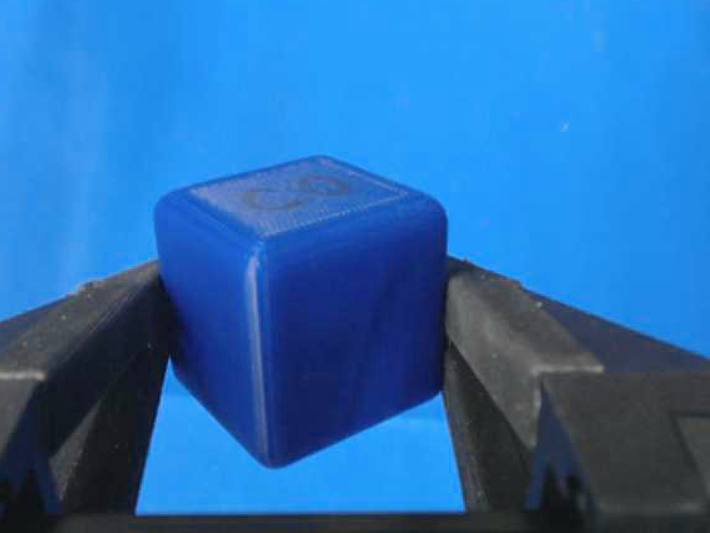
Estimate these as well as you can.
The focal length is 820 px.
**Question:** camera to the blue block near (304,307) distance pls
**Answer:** It's roughly 0.120 metres from the lens.

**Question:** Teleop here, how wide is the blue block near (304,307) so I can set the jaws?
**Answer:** Around 0.044 metres, I'd say.

